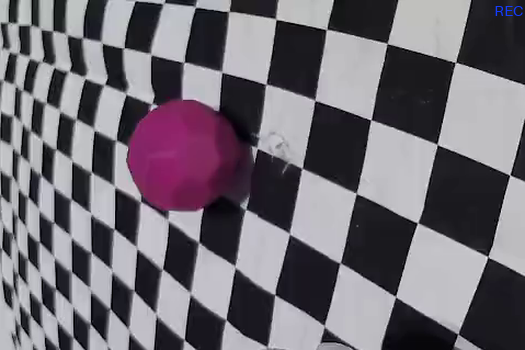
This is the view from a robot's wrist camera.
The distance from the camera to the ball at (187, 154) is 16.5 centimeters.
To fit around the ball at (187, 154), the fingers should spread 3.3 centimeters.
